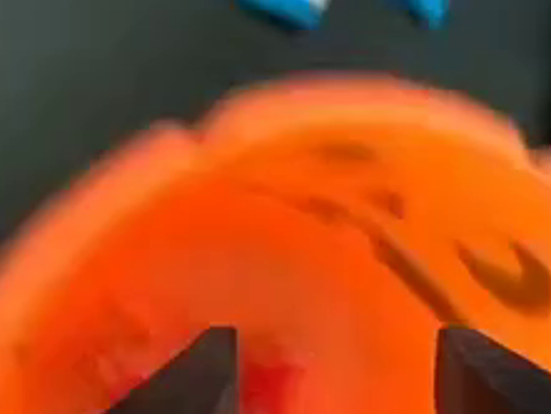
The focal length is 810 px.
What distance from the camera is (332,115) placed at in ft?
0.558

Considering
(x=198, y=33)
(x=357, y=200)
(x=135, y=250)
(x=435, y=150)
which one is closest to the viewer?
(x=435, y=150)

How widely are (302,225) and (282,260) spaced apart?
1.8 cm

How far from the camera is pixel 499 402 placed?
8.1 cm

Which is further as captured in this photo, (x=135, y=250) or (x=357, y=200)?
(x=135, y=250)

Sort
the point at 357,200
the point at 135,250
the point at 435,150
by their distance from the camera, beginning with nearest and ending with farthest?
the point at 435,150
the point at 357,200
the point at 135,250

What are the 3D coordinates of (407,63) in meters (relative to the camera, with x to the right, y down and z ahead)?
(0.053, -0.058, 0.333)

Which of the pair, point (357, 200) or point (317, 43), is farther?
point (317, 43)

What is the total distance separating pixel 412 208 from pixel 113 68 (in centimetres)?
12.2

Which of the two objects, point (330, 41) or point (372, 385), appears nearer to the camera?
point (372, 385)

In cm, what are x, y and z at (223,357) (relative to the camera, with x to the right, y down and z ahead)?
(-0.6, 1.7, 9.2)

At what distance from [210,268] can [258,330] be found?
29 mm

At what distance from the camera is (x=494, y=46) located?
0.349 m

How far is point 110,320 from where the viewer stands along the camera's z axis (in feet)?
0.902

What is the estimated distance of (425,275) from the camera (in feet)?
0.860

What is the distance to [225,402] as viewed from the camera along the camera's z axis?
0.274 ft

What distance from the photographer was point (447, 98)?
340 millimetres

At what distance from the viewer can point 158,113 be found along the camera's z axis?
0.964 feet

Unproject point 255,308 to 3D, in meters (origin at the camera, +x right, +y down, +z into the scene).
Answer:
(-0.008, 0.037, 0.292)

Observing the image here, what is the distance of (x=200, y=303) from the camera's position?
287 mm

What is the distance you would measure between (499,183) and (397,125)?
0.117 ft

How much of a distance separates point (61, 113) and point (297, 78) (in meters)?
0.092

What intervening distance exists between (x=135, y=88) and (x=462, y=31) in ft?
0.466
